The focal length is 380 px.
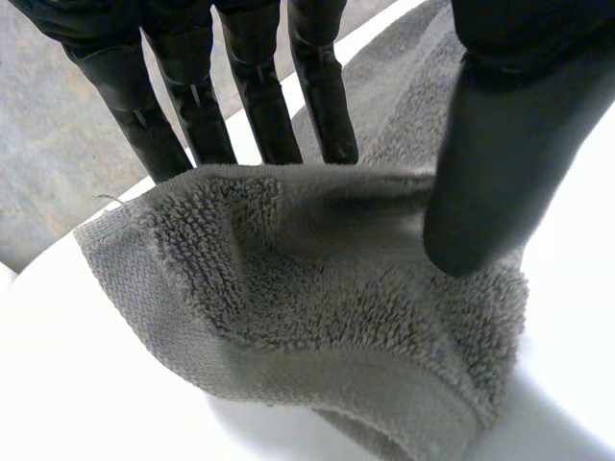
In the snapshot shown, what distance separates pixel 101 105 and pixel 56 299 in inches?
11.65

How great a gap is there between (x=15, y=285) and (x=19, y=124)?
22.1cm

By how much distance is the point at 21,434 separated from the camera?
10.12 inches

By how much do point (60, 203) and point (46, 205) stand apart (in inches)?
0.69

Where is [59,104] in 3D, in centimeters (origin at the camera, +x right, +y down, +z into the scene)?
(-34.7, -18.1, 52.0)

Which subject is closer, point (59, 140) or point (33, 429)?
point (33, 429)

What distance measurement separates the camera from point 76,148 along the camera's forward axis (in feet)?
1.798

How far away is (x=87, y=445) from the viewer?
0.219m

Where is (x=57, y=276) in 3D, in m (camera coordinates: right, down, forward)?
(-0.300, 0.051, 0.447)

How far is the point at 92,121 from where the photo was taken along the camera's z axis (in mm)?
543

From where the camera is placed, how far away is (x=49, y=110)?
519 millimetres

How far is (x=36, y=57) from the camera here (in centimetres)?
49.3

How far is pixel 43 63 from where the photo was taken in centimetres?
49.8

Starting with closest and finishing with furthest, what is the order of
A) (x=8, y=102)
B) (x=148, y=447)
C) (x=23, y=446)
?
(x=148, y=447) → (x=23, y=446) → (x=8, y=102)

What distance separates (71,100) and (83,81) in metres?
0.032

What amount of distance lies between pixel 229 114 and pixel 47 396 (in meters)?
0.465

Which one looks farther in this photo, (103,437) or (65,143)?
(65,143)

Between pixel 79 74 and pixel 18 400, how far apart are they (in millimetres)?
428

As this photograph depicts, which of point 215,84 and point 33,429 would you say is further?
point 215,84

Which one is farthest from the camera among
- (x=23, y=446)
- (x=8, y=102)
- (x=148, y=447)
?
(x=8, y=102)

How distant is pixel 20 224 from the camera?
557 mm

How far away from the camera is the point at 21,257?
57.3 centimetres

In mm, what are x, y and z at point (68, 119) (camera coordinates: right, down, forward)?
(-341, -163, 531)
